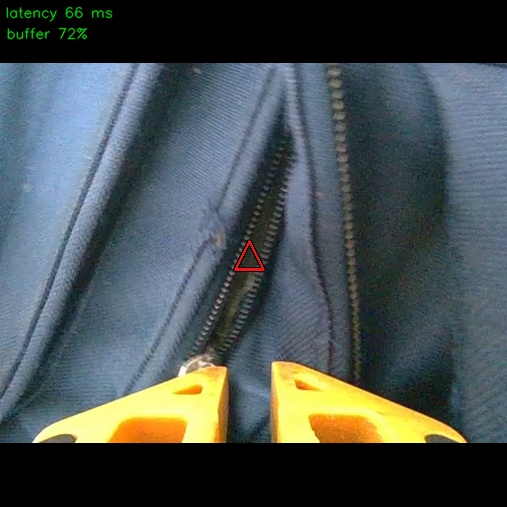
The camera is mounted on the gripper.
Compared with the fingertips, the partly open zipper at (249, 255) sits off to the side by 0.002 metres to the left.
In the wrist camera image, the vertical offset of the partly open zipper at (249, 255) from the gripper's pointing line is 0.026 metres up.
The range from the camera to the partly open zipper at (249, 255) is 0.095 metres.
